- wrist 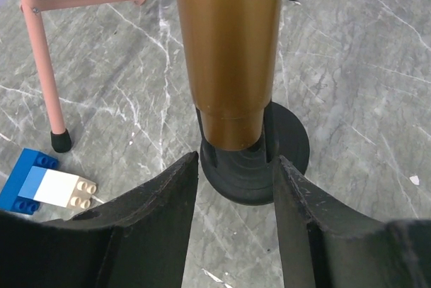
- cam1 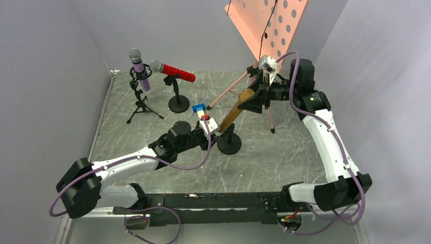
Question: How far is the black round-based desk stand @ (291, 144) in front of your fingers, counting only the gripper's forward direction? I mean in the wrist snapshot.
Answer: Approx. 104 mm.

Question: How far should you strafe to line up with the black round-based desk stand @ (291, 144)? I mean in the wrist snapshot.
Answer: Right 51 mm.

